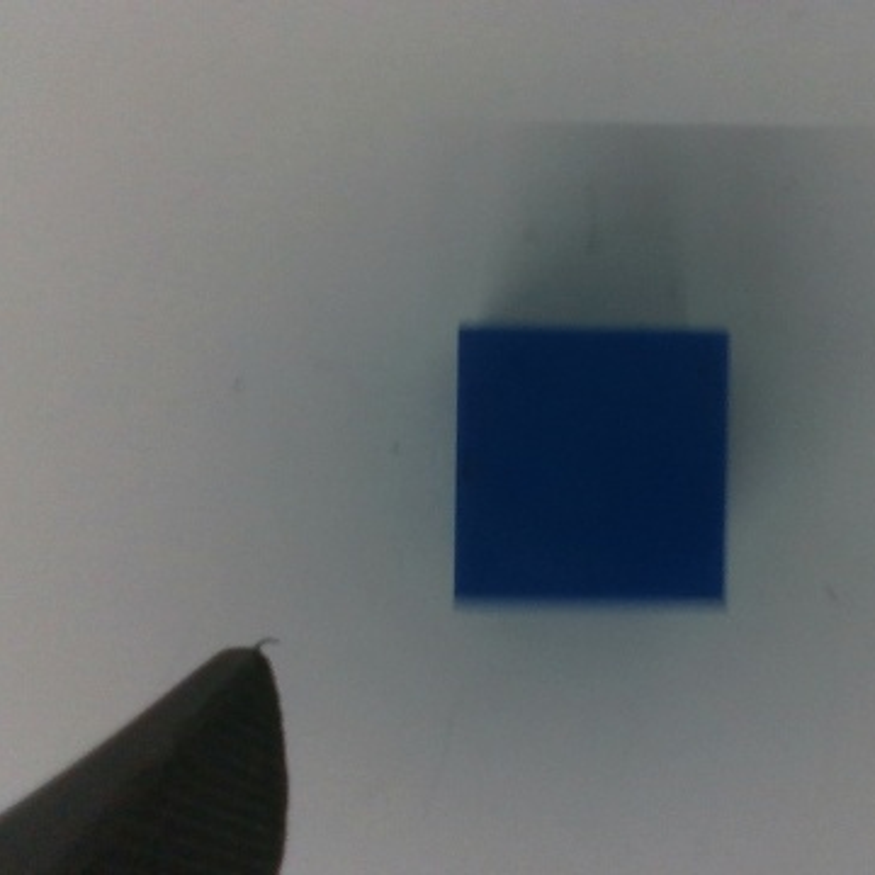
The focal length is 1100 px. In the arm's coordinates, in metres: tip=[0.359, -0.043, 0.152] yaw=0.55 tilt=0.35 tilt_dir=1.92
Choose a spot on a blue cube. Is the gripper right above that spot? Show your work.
Blue cube: at (589, 402)
Going straight down, the gripper lands at: (579, 574)
Error right in the picture ≈ 0.003 m
Error up in the picture ≈ 0.032 m
Picture right, in the arm's axes = (cos(yaw), sin(yaw)) = (cos(0.55), sin(0.55)) = (0.853, 0.523)
Picture up, in the arm's axes = (-sin(yaw), cos(yaw)) = (-0.523, 0.853)
Move = error right × picture right + error up × picture up = 0.003 × (0.853, 0.523) + 0.032 × (-0.523, 0.853) = (-0.014, 0.029) m
Target = tip + move = (0.359, -0.043) + (-0.014, 0.029) = (0.345, -0.014) m
Distance to move = √((-0.014)² + 0.029²) = 0.032 m
Lined up (within 0.02 m)? 0.032 ≥ 0.02, so no
